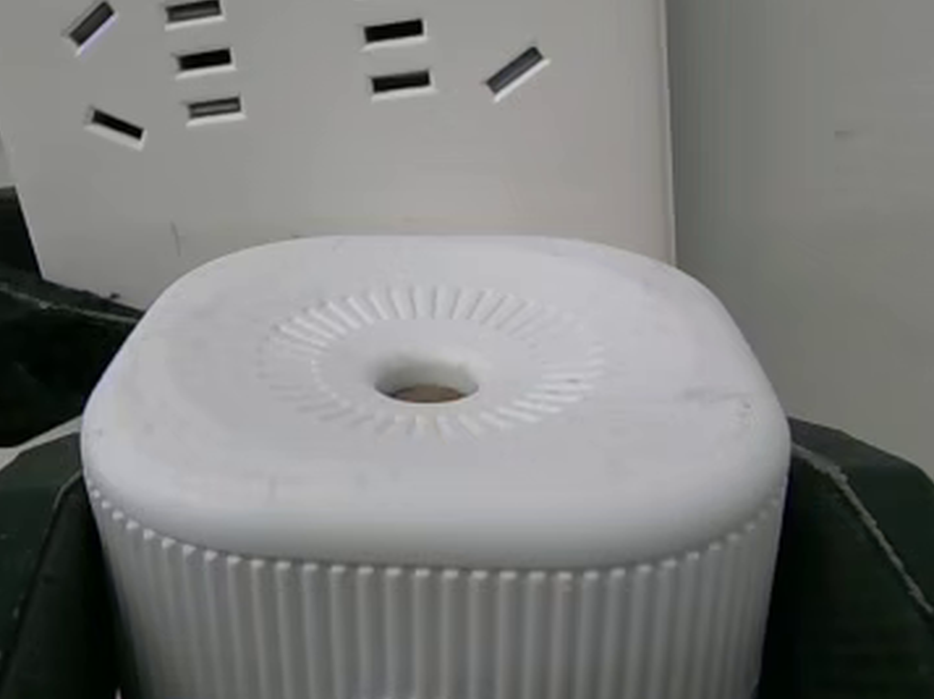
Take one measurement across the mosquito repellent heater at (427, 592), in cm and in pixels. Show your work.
Physical size ≈ 4.8 cm
Opposite edges: (113, 592), (770, 592)
Size in the image = 770 - 113 = 657 px
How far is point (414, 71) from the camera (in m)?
0.114
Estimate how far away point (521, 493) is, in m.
0.067
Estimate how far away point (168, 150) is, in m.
0.125
